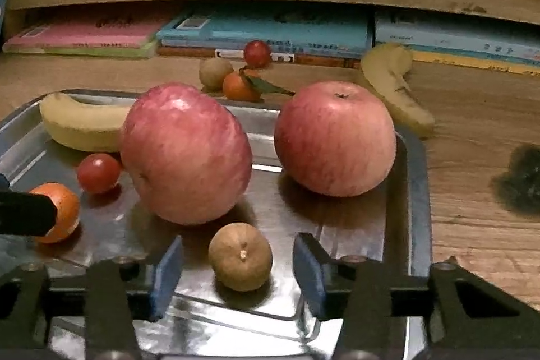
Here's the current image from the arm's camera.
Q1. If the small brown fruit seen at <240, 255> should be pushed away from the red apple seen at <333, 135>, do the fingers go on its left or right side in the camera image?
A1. right

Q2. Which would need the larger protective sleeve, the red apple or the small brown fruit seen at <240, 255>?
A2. the red apple

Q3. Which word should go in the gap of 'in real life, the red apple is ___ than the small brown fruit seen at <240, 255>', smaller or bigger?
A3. bigger

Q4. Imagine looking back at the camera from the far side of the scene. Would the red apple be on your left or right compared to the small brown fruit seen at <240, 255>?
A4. left

